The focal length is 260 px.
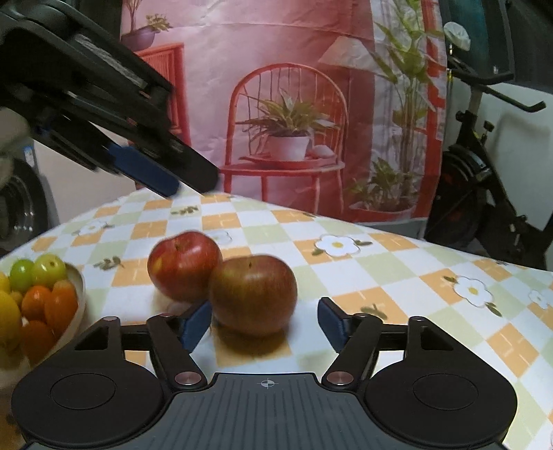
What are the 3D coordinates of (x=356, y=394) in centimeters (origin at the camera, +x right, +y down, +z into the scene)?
(2.1, 3.6, 5.0)

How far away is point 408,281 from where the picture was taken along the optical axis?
24.2cm

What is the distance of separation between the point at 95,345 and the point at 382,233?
1.170 ft

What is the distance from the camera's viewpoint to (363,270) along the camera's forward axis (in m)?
0.264

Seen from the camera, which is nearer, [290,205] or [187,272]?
[187,272]

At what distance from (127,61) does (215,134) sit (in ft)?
2.443

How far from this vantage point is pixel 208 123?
728mm

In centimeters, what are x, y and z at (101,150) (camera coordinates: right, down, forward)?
(-10.7, -5.9, 13.5)

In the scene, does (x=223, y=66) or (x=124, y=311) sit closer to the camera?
(x=124, y=311)

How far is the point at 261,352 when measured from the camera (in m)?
0.179

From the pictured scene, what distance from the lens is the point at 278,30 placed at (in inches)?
23.90

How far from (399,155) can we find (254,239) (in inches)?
33.52

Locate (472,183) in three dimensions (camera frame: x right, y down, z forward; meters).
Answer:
(0.873, -0.248, 0.803)

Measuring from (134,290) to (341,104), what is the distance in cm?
83.7

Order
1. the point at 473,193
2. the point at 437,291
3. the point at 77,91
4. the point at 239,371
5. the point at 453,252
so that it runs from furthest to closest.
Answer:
the point at 473,193 > the point at 453,252 > the point at 437,291 > the point at 239,371 > the point at 77,91

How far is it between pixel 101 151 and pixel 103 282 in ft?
0.566

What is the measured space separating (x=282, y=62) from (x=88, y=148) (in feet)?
2.475

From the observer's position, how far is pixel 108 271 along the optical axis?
0.266 meters

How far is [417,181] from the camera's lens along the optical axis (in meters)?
0.950

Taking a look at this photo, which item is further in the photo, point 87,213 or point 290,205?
point 290,205

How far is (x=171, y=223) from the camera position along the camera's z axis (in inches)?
14.81

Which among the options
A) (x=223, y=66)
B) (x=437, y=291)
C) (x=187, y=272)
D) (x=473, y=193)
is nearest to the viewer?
(x=187, y=272)

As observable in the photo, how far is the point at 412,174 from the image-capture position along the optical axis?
93.2cm
